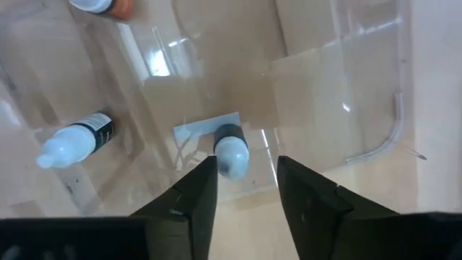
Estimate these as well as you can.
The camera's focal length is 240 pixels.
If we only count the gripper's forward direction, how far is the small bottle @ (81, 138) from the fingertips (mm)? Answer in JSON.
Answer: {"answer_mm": 7}
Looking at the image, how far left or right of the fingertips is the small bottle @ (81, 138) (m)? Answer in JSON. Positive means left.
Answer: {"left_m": 0.082}
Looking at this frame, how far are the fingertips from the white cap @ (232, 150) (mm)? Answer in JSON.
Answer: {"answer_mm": 13}
